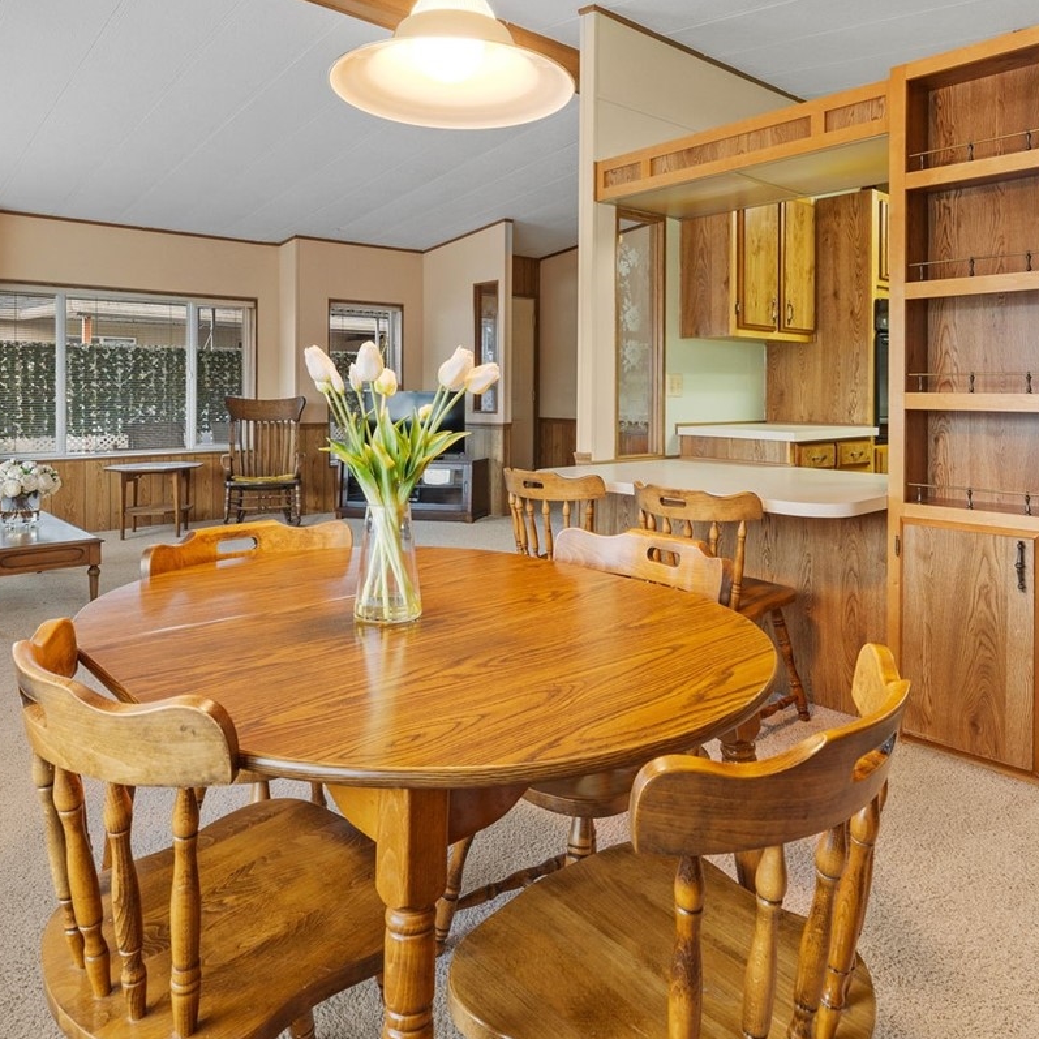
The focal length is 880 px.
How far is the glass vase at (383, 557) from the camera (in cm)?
159.0
